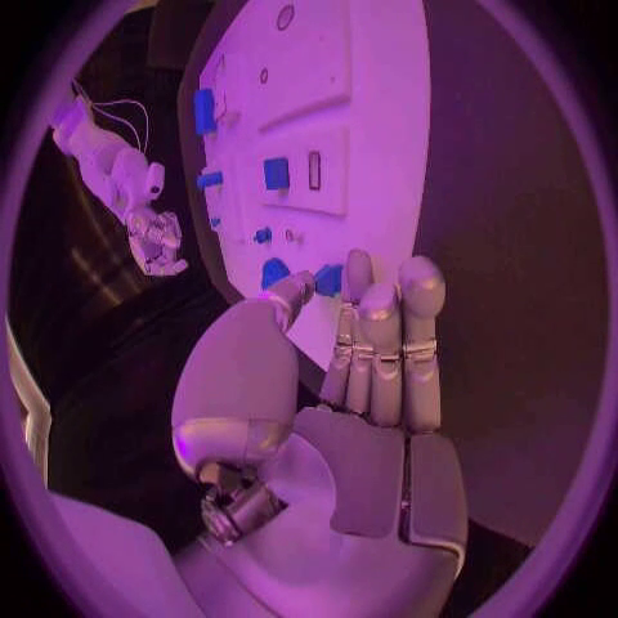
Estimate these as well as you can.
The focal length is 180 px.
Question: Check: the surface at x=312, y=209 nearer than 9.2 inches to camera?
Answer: Yes.

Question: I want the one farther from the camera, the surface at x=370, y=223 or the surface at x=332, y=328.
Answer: The surface at x=332, y=328 is further away.

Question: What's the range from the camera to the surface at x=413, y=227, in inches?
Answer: Around 3.8 inches.

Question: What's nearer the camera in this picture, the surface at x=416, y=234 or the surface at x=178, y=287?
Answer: Going with the surface at x=416, y=234.

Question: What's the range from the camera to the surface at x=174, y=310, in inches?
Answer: It's roughly 42.3 inches from the lens.

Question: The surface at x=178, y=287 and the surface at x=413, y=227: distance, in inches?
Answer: It's about 61.4 inches.

